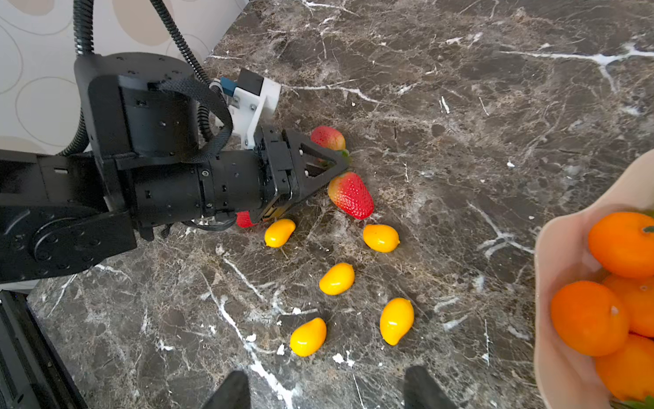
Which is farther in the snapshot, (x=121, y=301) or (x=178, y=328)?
(x=121, y=301)

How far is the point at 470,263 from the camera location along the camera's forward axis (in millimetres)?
280

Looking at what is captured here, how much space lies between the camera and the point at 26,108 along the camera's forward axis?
1.524 ft

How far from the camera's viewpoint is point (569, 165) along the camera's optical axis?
0.943 feet

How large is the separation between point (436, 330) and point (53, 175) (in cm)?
31.6

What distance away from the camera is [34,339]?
43.7cm

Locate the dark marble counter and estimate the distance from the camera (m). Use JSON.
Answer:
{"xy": [500, 89], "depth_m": 0.347}

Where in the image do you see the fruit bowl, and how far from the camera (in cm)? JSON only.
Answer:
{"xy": [564, 246], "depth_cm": 21.4}

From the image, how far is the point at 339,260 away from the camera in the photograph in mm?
325

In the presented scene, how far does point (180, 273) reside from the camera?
39.4 centimetres

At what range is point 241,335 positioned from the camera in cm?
32.7

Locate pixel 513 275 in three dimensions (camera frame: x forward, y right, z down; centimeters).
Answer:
(26.4, 16.8, 6.0)

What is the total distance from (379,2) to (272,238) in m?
0.399

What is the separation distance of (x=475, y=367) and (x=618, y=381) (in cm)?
8.9

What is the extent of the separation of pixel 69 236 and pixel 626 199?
0.387 m

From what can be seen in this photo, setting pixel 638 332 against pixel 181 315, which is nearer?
pixel 638 332

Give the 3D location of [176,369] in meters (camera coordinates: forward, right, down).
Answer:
(0.338, -0.174, 0.179)

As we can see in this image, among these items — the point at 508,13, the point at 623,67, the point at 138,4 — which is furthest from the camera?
the point at 138,4

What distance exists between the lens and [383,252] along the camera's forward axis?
0.312 metres
